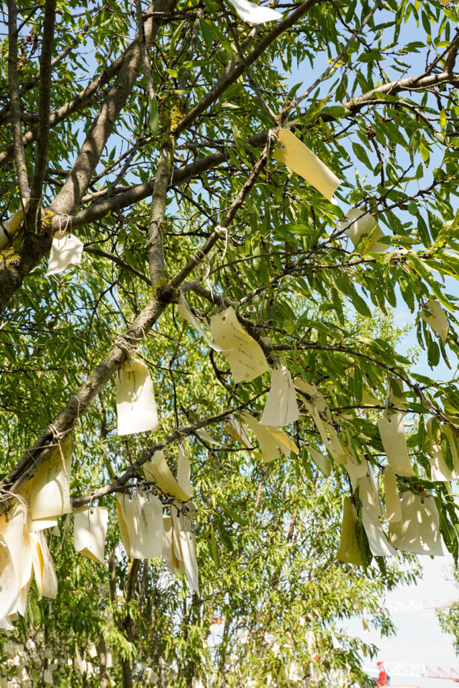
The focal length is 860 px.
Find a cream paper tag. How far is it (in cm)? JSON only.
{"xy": [52, 484], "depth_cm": 108.5}
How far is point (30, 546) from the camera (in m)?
1.074
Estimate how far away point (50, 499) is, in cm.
107.7
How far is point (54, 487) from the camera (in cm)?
108.3
